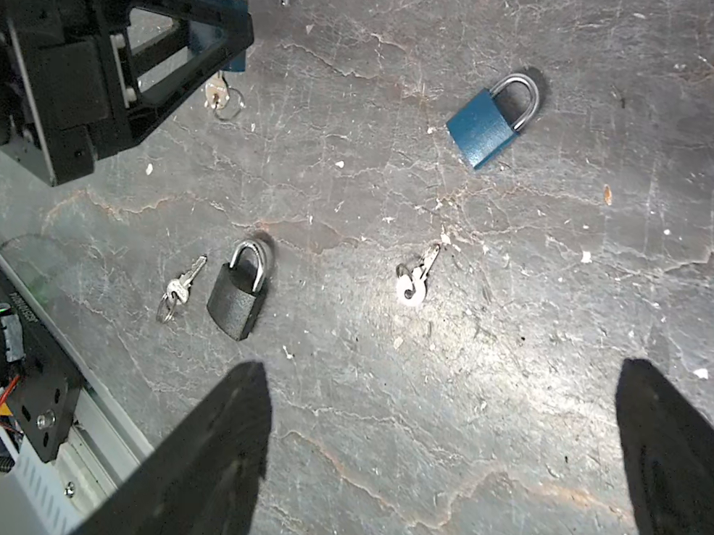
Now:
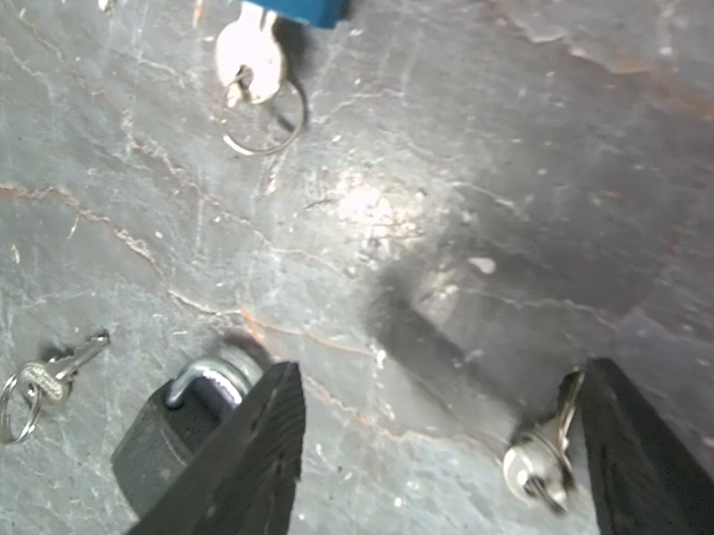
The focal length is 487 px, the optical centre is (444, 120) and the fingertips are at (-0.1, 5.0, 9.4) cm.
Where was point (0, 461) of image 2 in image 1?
[155, 354]
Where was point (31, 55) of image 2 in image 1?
[178, 135]
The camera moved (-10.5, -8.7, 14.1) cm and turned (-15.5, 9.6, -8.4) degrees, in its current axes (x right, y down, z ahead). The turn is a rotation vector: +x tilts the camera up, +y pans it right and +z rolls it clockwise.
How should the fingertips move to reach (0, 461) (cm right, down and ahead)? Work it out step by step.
In image 1: (155, 354)
Lens distortion: small
Without the rotation = (155, 354) rotated by (15.5, -9.6, 8.4) degrees = (38, 175)
Shift in y = 175 - 461 = -286 px
Pixels from centre = 175 - 120 = 55 px
Depth = (focal length · move down - pixels from centre · move ahead) / shift = (487 · (-8.7) - 55 · 14.1) / (-286) = (-4236.9 - 775.5) / (-286) = -5012.4 / (-286) = 17.5 cm
Right of the camera ≈ -16.0 cm
Down from the camera ≈ 11.5 cm
Offset = (right, down, depth) - fingertips = (-16.0, 11.5, 17.5) - (-0.1, 5.0, 9.4) = (-15.9, 6.5, 8.1) cm
Between the fingers? no
